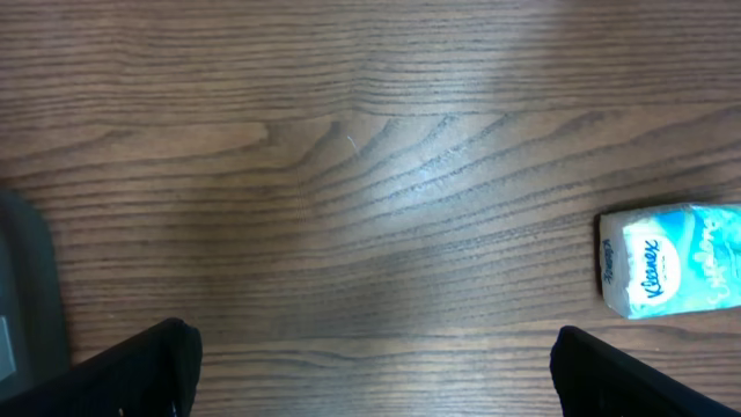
(1) What lateral offset separates the tissue pack at column 669, row 244 from the gripper's fingertips? Tell me briefly.
Solution: 14.9 cm to the right, approximately.
(2) What forward advance puts the fingertips level with the tissue pack at column 669, row 244? Tell me briefly.
Solution: Close to 8.8 cm.
